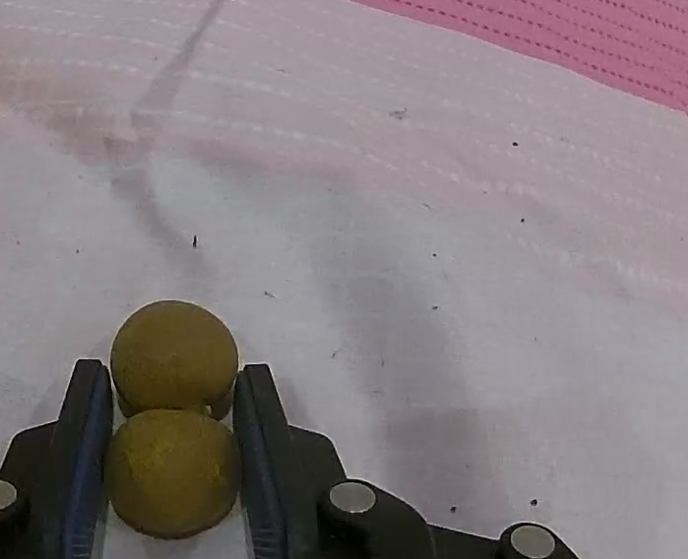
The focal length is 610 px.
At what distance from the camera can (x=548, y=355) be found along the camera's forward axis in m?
0.156

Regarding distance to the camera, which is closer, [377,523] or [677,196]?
[377,523]

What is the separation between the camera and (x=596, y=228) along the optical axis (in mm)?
193

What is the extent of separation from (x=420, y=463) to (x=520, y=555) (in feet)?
0.183

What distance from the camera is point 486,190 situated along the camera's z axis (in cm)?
18.8

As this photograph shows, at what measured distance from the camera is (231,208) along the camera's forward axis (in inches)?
6.01

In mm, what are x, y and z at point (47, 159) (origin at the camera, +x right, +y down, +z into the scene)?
(-82, -33, 152)

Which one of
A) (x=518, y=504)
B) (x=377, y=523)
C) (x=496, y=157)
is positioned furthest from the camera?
(x=496, y=157)

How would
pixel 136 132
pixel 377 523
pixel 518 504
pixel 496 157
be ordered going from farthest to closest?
pixel 496 157, pixel 136 132, pixel 518 504, pixel 377 523

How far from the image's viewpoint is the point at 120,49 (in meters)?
0.183

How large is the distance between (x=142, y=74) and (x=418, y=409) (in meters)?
0.130

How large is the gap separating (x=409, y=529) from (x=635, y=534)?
0.091 m

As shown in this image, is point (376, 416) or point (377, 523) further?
point (376, 416)

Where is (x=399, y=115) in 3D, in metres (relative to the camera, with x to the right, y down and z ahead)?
(0.020, -0.054, 0.200)

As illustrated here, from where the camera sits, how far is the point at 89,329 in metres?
0.127

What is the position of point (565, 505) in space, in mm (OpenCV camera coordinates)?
(56, 54, 133)

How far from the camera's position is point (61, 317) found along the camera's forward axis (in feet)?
0.417

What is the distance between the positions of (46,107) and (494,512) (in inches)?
6.53

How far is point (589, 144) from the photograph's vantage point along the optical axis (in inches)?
8.72

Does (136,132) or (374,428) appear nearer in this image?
(374,428)

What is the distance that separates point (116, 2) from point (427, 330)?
167 millimetres

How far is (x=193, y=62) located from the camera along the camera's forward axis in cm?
18.5

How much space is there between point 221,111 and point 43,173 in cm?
5.6
